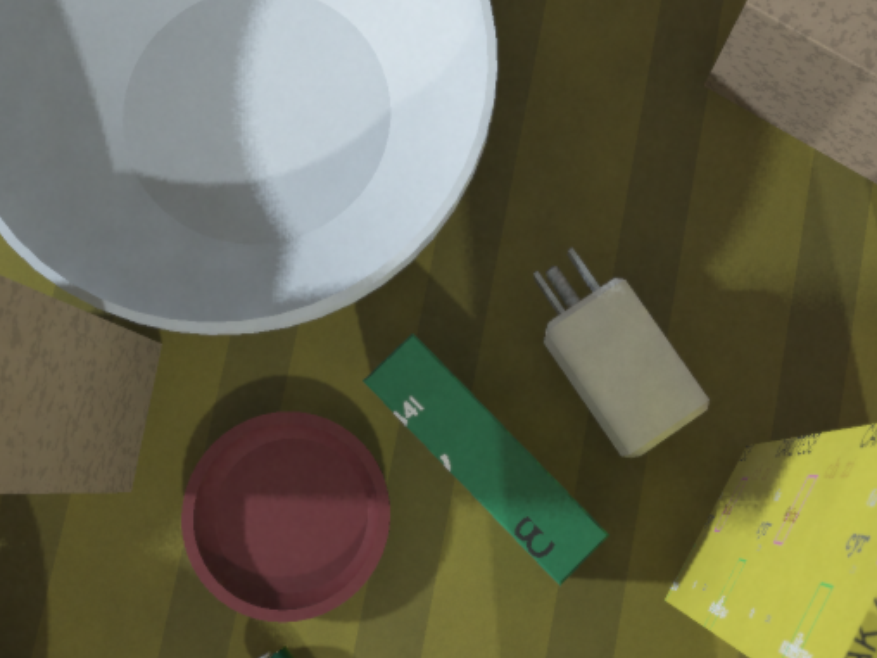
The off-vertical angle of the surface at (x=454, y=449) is 90 deg.
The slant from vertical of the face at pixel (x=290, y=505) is 90 deg.
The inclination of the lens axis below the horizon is 81 deg.
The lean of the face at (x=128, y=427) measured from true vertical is 0 deg.
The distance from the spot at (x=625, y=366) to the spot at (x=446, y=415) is 5 cm.
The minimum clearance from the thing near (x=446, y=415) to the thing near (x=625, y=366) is 2 cm.
